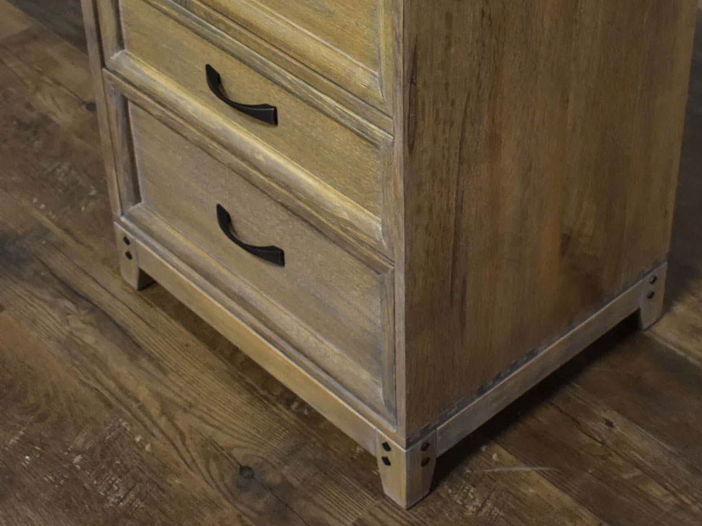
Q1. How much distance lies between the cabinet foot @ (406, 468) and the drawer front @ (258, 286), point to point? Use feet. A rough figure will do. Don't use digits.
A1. one foot

